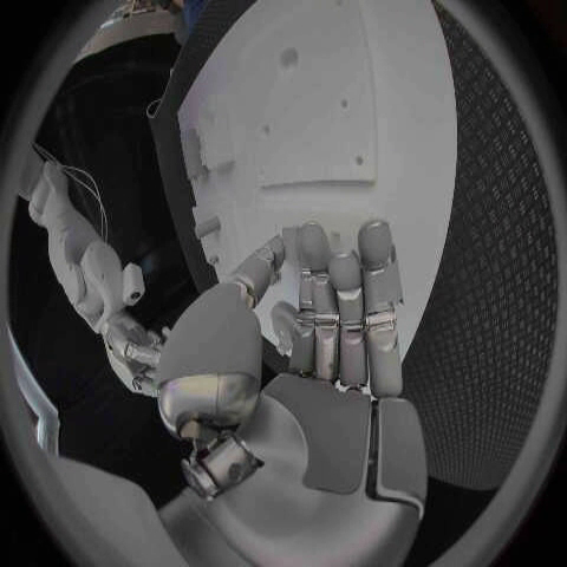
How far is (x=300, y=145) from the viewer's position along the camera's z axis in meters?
0.105

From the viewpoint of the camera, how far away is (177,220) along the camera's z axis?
1.430 feet

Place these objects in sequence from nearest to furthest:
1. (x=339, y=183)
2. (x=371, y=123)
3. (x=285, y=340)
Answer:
(x=371, y=123)
(x=339, y=183)
(x=285, y=340)

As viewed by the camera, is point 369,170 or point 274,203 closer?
point 369,170

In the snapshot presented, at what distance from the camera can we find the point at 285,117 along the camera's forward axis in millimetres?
101

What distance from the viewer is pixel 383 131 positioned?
7.2cm

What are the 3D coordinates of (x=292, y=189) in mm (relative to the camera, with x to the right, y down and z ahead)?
(5, -66, 133)

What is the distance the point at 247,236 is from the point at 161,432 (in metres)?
0.837

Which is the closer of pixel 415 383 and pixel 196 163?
pixel 415 383

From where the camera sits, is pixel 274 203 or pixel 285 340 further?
pixel 285 340

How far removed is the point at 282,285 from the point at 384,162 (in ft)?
0.480

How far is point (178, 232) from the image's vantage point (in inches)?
18.78

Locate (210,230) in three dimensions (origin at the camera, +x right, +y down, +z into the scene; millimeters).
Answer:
(-104, -58, 205)

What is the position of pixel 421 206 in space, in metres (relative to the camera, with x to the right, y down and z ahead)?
(0.084, -0.039, 0.075)

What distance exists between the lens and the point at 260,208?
16.6 cm

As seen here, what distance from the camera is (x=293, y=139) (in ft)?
0.348

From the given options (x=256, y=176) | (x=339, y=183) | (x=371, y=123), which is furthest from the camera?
(x=256, y=176)

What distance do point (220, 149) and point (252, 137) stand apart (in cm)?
4.2

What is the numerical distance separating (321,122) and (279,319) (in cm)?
17.3

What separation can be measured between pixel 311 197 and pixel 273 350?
10.10 inches

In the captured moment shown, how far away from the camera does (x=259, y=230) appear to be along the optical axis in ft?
0.591

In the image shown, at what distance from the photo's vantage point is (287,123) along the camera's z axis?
10.2cm

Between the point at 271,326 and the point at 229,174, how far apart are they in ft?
0.637
